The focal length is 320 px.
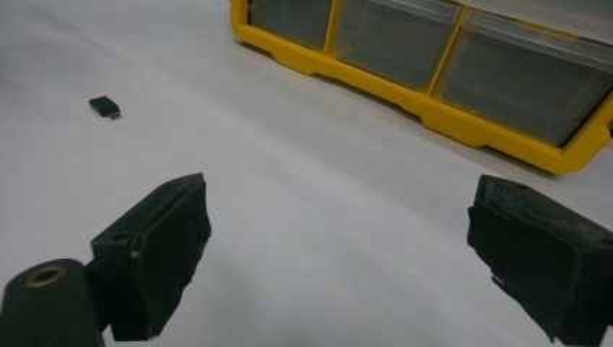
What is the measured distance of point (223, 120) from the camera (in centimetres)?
26.7

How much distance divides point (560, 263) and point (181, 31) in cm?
45.7

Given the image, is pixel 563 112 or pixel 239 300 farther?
pixel 563 112

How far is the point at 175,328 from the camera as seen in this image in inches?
5.43

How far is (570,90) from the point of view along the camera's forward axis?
0.240 metres

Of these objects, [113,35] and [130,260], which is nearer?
[130,260]

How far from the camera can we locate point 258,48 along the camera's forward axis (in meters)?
0.401

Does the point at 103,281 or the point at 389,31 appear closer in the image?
the point at 103,281

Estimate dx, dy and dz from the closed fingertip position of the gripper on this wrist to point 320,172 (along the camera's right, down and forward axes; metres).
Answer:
(0.002, -0.007, 0.121)

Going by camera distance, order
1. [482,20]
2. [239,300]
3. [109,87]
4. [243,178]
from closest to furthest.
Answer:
[239,300] → [243,178] → [482,20] → [109,87]

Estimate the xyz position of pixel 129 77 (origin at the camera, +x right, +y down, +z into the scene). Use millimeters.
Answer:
(-169, -92, 300)

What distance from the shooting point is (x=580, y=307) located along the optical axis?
62 millimetres

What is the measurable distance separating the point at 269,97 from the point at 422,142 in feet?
0.496

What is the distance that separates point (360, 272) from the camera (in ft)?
0.569

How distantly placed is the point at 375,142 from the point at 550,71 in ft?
0.467

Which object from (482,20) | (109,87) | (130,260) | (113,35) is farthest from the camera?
(113,35)

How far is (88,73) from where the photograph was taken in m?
0.295

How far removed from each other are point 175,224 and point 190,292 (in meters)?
0.092

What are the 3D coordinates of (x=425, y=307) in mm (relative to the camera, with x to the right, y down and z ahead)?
(62, 70, 163)

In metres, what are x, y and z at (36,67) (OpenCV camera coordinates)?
(-0.249, -0.098, 0.288)

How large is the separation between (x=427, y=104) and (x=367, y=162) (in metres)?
0.098

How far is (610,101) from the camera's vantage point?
0.743ft

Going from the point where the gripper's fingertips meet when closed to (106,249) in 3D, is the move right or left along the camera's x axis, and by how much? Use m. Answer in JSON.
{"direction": "left", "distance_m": 0.048}

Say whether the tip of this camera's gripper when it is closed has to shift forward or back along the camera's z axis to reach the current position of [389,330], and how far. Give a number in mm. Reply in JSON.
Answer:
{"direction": "forward", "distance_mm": 39}

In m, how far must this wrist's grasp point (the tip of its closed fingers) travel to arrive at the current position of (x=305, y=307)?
0.073

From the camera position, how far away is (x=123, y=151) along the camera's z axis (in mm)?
220

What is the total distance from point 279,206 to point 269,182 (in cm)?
2.2
